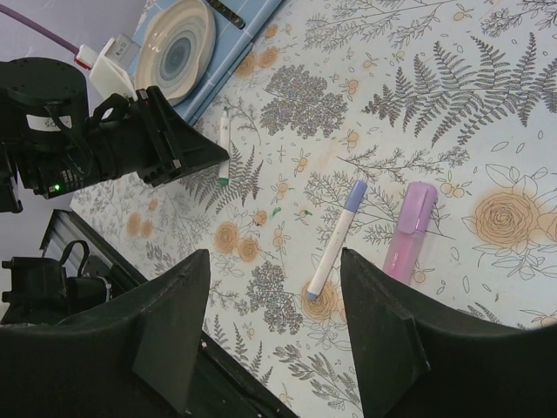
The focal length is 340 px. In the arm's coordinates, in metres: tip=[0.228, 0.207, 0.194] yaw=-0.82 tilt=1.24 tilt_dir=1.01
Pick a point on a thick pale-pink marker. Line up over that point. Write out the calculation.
Thick pale-pink marker: at (420, 198)
Going straight down, the gripper lands at: (403, 284)
Gap right in the image ≈ 0.027 m
Gap up in the image ≈ 0.067 m
Image right, in the arm's axes = (cos(yaw), sin(yaw)) = (cos(-0.82), sin(-0.82)) = (0.682, -0.731)
Image up, in the arm's axes = (-sin(yaw), cos(yaw)) = (0.731, 0.682)
Move = gap right · image right + gap up · image up = 0.027 · (0.682, -0.731) + 0.067 · (0.731, 0.682) = (0.067, 0.026) m
Goal = tip + move = (0.228, 0.207) + (0.067, 0.026) = (0.295, 0.233) m
Distance to move = √(0.067² + 0.026²) = 0.072 m
Lined up to begin with (within 0.02 m)? 0.072 ≥ 0.02, so no
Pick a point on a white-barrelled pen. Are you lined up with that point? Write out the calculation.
White-barrelled pen: at (352, 202)
Going straight down, the gripper lands at: (403, 284)
Gap right in the image ≈ -0.037 m
Gap up in the image ≈ 0.077 m
Image right, in the arm's axes = (cos(yaw), sin(yaw)) = (cos(-0.82), sin(-0.82)) = (0.682, -0.731)
Image up, in the arm's axes = (-sin(yaw), cos(yaw)) = (0.731, 0.682)
Move = gap right · image right + gap up · image up = -0.037 · (0.682, -0.731) + 0.077 · (0.731, 0.682) = (0.031, 0.080) m
Goal = tip + move = (0.228, 0.207) + (0.031, 0.080) = (0.259, 0.287) m
Distance to move = √(0.031² + 0.080²) = 0.086 m
Lined up (within 0.02 m)? 0.086 ≥ 0.02, so no
